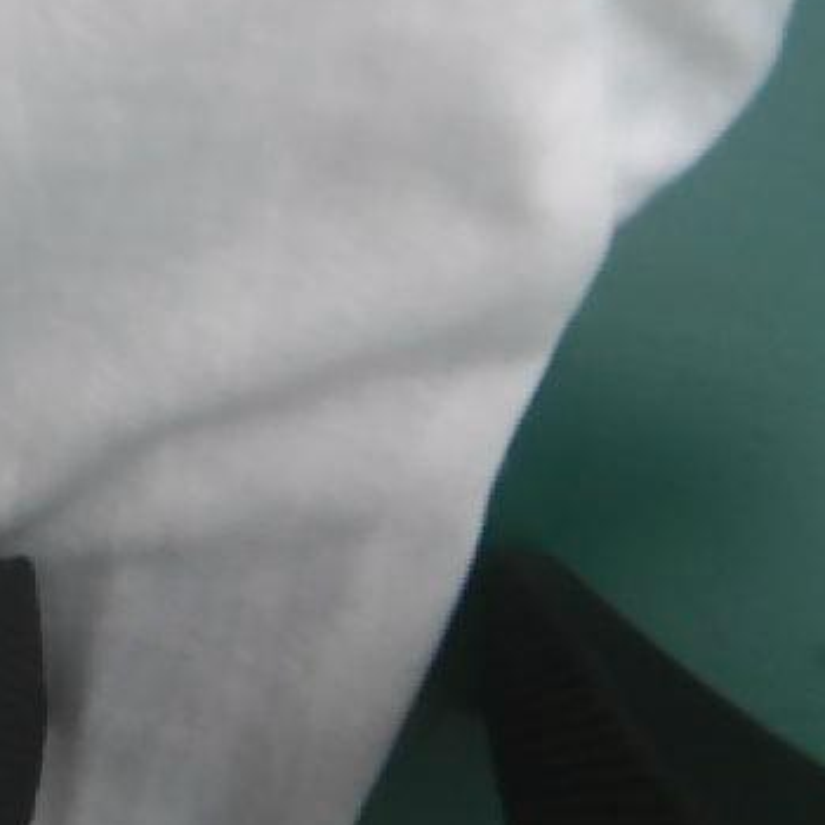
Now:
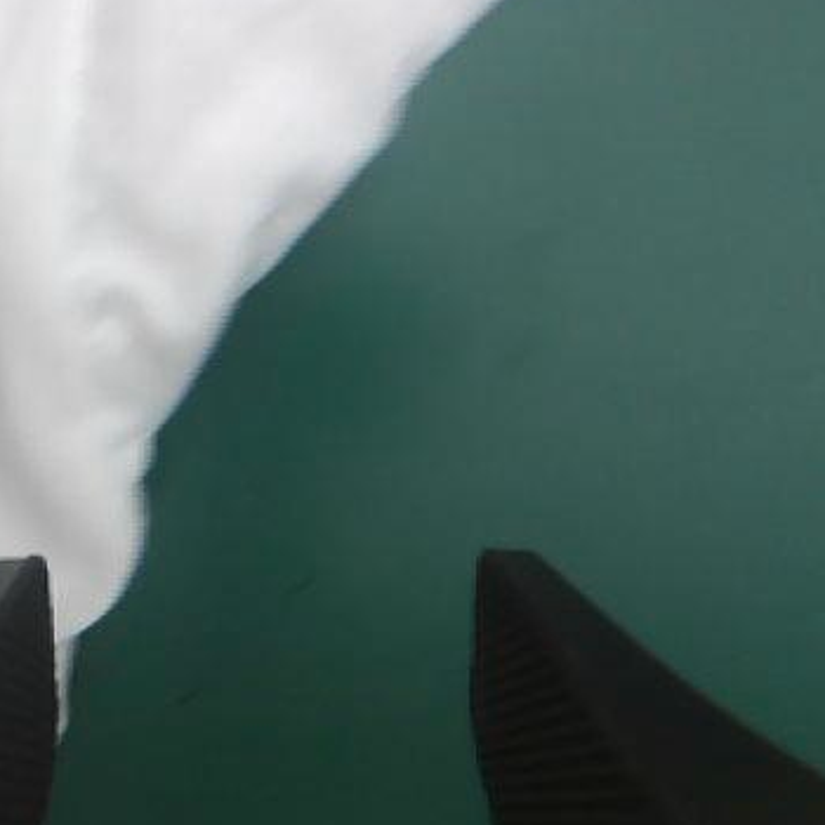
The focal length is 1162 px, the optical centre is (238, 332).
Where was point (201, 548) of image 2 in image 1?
out of view
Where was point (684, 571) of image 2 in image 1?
out of view
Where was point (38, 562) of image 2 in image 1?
on the gripper
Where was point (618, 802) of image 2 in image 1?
on the gripper
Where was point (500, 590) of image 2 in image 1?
on the gripper
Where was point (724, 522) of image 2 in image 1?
out of view
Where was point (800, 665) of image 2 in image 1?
out of view
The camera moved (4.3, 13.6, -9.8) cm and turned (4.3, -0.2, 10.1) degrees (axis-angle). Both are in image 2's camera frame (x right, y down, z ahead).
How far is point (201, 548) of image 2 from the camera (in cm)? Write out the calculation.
Match in image 1: out of view, so can't triangulate
Depth ~ 23.5 cm
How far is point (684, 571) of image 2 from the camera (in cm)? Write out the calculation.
Match in image 1: out of view, so can't triangulate
Depth ~ 23.6 cm
